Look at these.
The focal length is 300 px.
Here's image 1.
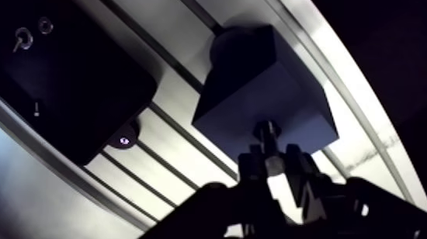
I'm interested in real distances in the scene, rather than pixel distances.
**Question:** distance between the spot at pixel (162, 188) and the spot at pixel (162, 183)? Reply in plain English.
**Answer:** The spot at pixel (162, 183) lies at a distance from the spot at pixel (162, 188) of about 0.9 centimetres.

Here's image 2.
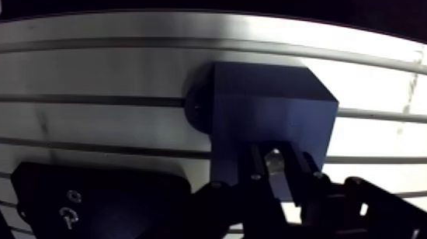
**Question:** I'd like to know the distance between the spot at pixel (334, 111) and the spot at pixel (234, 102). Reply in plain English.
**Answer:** The direct distance between the spot at pixel (334, 111) and the spot at pixel (234, 102) works out to 6.0 centimetres.

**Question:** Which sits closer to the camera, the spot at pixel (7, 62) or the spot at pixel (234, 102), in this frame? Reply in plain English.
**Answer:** Of the spot at pixel (7, 62) and the spot at pixel (234, 102), nearest the camera position is the spot at pixel (234, 102).

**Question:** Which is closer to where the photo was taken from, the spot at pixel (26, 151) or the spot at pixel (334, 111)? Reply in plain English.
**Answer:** From the camera's viewpoint, the closer of the spot at pixel (26, 151) and the spot at pixel (334, 111) is the spot at pixel (334, 111).

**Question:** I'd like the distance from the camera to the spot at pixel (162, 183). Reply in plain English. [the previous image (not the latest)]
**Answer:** Relative to the camera, the spot at pixel (162, 183) sits at a depth of 35.1 centimetres.

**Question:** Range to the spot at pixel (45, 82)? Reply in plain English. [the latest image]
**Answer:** The spot at pixel (45, 82) has a depth from the camera of 23.5 centimetres.

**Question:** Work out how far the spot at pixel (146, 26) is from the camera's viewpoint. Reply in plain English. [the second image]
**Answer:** Looking through the camera, the spot at pixel (146, 26) is about 21.5 centimetres away.

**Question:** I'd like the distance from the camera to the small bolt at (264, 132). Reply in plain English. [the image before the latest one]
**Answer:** Judging by eye, the small bolt at (264, 132) is 19.3 centimetres from the camera.

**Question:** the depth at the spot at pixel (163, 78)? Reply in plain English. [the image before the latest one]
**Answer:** The range from the camera to the spot at pixel (163, 78) is 26.9 centimetres.

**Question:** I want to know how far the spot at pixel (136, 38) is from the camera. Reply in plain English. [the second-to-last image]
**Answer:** The spot at pixel (136, 38) appears at a camera distance of 24.8 centimetres.

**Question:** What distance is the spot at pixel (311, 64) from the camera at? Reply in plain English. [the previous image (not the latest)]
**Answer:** Along the camera's viewing axis, the spot at pixel (311, 64) is 24.3 centimetres out.

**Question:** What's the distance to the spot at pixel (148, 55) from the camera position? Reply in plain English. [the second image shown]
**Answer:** The depth of the spot at pixel (148, 55) is 22.5 centimetres.

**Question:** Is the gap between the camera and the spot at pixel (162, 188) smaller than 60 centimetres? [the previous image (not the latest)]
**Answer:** yep

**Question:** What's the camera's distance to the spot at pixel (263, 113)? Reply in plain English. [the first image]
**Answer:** Relative to the camera, the spot at pixel (263, 113) sits at a depth of 19.5 centimetres.

